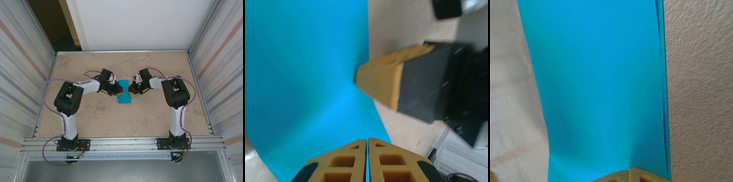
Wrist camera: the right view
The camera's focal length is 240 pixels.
farther from camera: the paper at [594, 57] than the surface at [518, 96]? Write 1 for yes and 0 for no. -> 0
Where along the depth axis is the surface at [576, 51], counting from the camera in cm? Just the number. -> 9.9
For this image, determine the depth of the surface at [499, 17]. (Unit: cm) Just the number. -> 17.9
what is distance of the surface at [560, 5] to the camera
(Unit: cm) Just the number. -> 9.9
Is the distance from the camera to the surface at [598, 60] smaller than the distance from the camera to the surface at [678, 118]? Write 1 for yes and 0 for no. -> 0
i need the depth for the surface at [593, 86]
(Unit: cm) Just the number. -> 9.7
